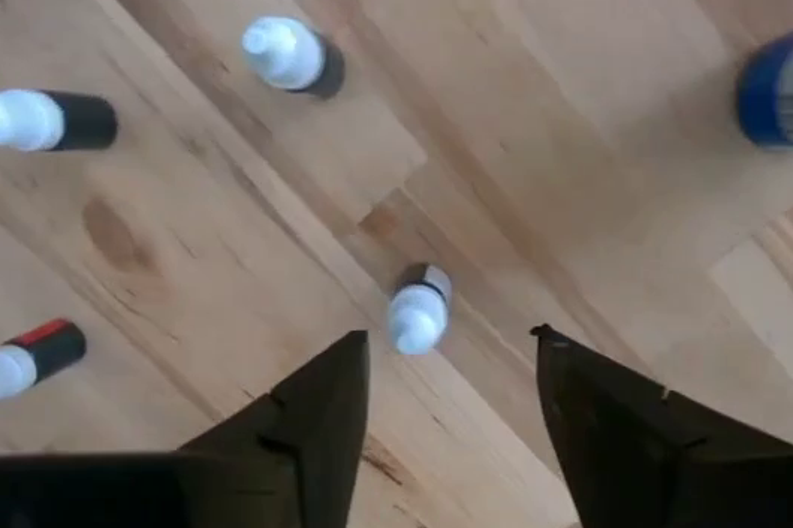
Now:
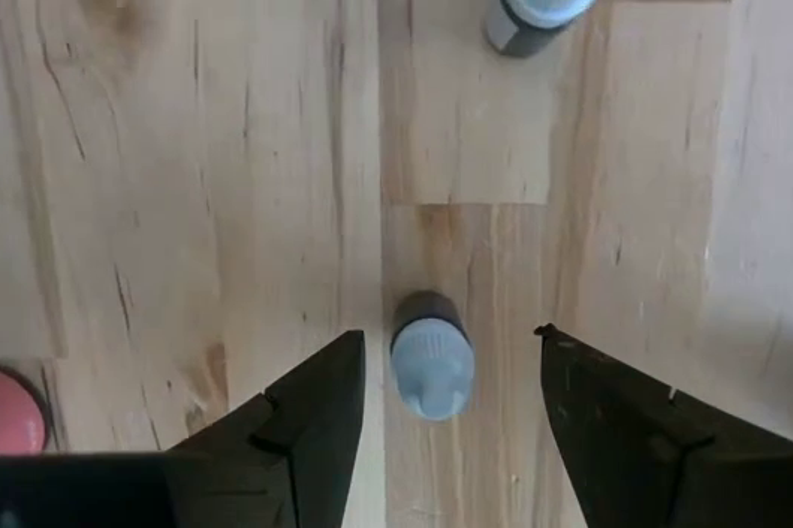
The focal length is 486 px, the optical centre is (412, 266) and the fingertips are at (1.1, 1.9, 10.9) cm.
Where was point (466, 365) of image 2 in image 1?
[432, 303]
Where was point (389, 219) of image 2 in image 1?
[350, 246]
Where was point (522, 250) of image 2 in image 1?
[438, 195]
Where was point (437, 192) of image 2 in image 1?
[362, 207]
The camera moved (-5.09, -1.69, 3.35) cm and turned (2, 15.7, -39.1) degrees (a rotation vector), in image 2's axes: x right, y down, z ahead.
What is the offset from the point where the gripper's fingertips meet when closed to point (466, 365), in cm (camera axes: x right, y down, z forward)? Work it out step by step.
Match in image 1: (432, 303)
Lens distortion: small
Without the rotation = (432, 303) rotated by (-2, -15.7, 39.1) degrees = (272, 280)
Parallax in x = 272 - 466 = -194 px
Pixels from centre = 272 - 412 = -140 px
Depth = (focal length * move right - pixels from centre * move ahead) / parallax = (486 * (-5.09) - (-140) * 3.35) / (-194) = (-2473.74 - (-469)) / (-194) = -2004.74 / (-194) = 10.3 cm
Right of the camera = (x - centre x) * depth / focal length = (466 - 412) * 10.3 / 486 = 1.1 cm
Down from the camera = (y - centre y) * depth / focal length = (365 - 266) * 10.3 / 486 = 2.1 cm
Offset = (right, down, depth) - fingertips = (1.1, 2.1, 10.3) - (1.1, 1.9, 10.9) = (0.0, 0.2, -0.6) cm
Is that point where the fingertips would close? yes
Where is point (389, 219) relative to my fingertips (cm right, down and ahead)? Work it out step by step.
Match in image 1: (350, 246)
Lens distortion: small
Without the rotation = (350, 246) rotated by (-2, -15.7, 39.1) degrees = (241, 178)
Parallax in x = 241 - 389 = -148 px
Pixels from centre = 241 - 412 = -171 px
Depth = (focal length * move right - pixels from centre * move ahead) / parallax = (486 * (-5.09) - (-171) * 3.35) / (-148) = (-2473.74 - (-572.85)) / (-148) = -1900.89 / (-148) = 12.8 cm
Right of the camera = (x - centre x) * depth / focal length = (389 - 412) * 12.8 / 486 = -0.6 cm
Down from the camera = (y - centre y) * depth / focal length = (219 - 266) * 12.8 / 486 = -1.2 cm
Offset = (right, down, depth) - fingertips = (-0.6, -1.2, 12.8) - (1.1, 1.9, 10.9) = (-1.7, -3.1, 1.9) cm
Is that point where the fingertips would close? no
